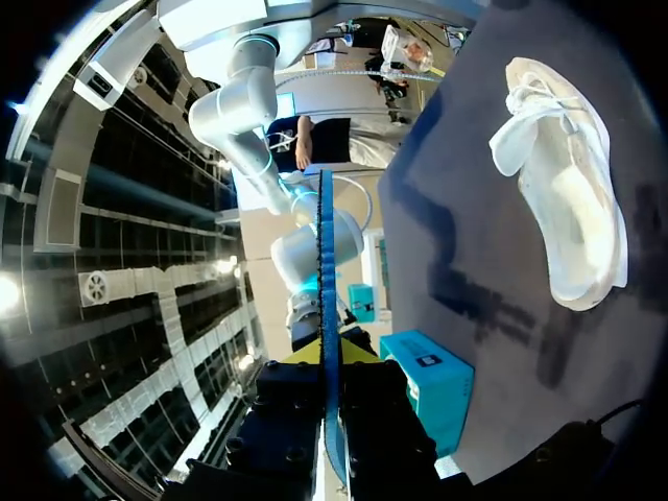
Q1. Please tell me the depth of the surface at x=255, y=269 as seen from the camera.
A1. 2.28 meters, roughly.

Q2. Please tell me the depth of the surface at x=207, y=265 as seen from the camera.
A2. I'd estimate 4.93 meters.

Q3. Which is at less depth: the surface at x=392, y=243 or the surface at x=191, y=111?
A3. I'd say the surface at x=191, y=111.

